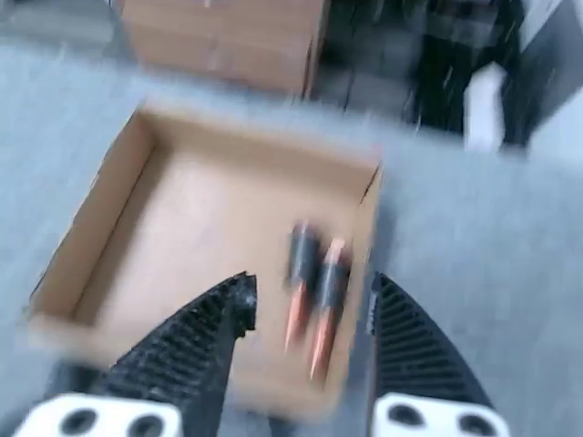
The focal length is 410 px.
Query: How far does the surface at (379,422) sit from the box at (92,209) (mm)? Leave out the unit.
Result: 196
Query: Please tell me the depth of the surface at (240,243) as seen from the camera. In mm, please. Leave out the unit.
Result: 253
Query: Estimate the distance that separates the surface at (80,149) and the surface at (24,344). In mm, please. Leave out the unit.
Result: 120
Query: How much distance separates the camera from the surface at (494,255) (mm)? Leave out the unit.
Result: 250
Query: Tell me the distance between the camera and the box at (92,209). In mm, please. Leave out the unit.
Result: 225
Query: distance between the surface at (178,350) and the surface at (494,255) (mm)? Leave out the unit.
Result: 218
